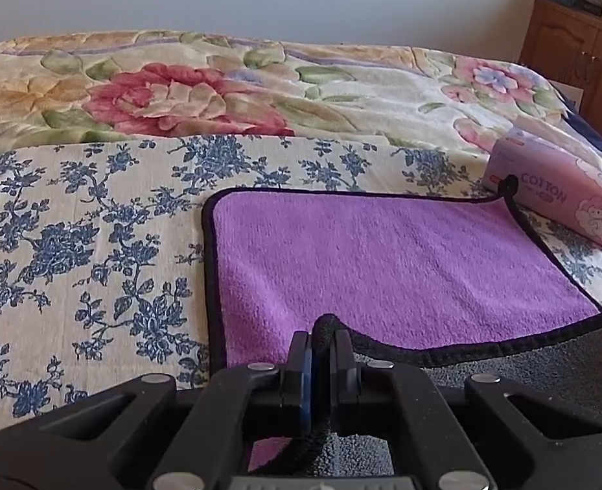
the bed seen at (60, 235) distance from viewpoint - 304 mm.
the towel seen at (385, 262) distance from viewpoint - 329 mm.
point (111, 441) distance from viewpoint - 69 mm.
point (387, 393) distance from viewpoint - 97 mm.
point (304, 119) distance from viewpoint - 604 mm.
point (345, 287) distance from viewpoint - 300 mm.
